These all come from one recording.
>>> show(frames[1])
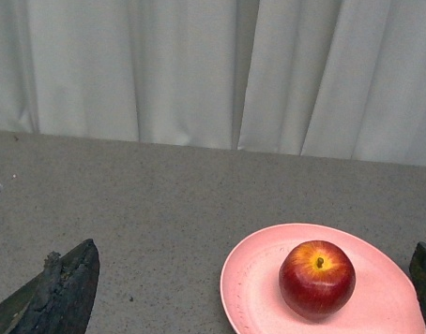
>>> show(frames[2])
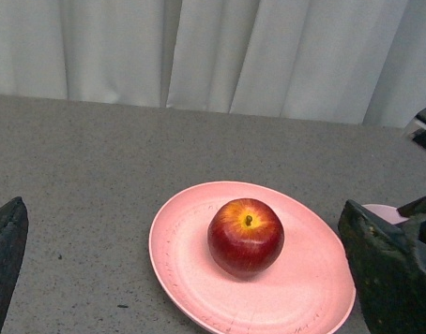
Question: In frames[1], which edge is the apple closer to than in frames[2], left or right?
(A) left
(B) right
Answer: B

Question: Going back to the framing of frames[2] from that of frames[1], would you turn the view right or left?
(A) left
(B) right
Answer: B

